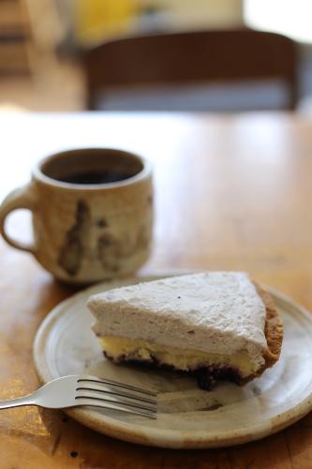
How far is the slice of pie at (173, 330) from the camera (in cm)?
53.8
